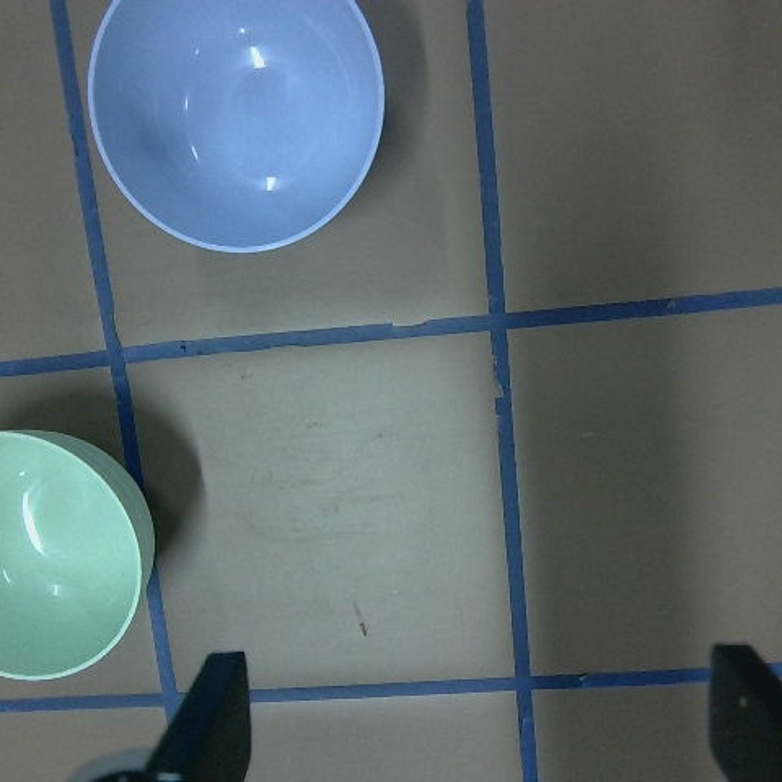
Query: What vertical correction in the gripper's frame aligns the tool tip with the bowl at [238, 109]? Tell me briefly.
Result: It's 0.188 m up in the gripper's frame.
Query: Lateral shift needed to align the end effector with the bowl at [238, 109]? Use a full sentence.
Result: Taken left-right from the claw, the bowl at [238, 109] is located 0.116 m to the left.
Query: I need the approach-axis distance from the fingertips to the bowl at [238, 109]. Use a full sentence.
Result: The axial distance from the jaws to the bowl at [238, 109] is 0.296 m.
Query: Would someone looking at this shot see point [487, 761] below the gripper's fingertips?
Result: Yes.
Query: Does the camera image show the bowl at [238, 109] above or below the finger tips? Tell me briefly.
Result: In the camera image, the bowl at [238, 109] is above the finger tips.
